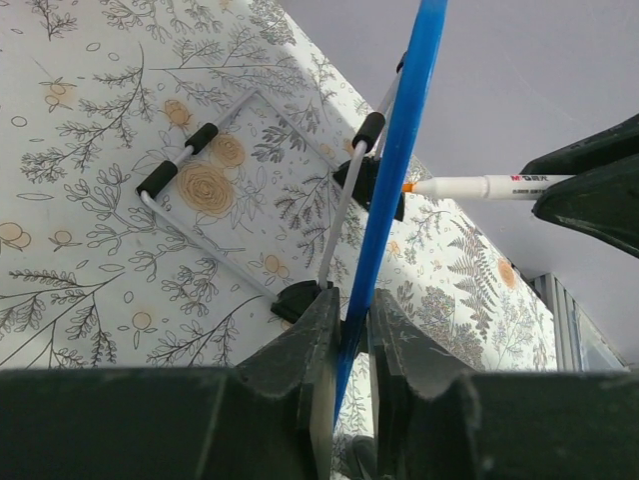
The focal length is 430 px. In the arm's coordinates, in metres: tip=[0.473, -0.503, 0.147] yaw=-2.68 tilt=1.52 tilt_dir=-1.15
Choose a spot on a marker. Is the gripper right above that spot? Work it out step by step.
Marker: at (493, 187)
Spot straight below the gripper: (193, 384)
Offset right in the picture ≈ 0.028 m
Offset up in the picture ≈ 0.040 m
Picture right, in the arm's axes = (cos(yaw), sin(yaw)) = (cos(-2.68), sin(-2.68)) = (-0.895, -0.445)
Picture up, in the arm's axes = (-sin(yaw), cos(yaw)) = (0.445, -0.895)
Move = offset right × picture right + offset up × picture up = 0.028 × (-0.895, -0.445) + 0.040 × (0.445, -0.895) = (-0.007, -0.048) m
New position = tip + move = (0.473, -0.503) + (-0.007, -0.048) = (0.466, -0.551) m
Distance to move = √((-0.007)² + (-0.048)²) = 0.049 m
Lined up (within 0.02 m)? 0.049 ≥ 0.02, so no
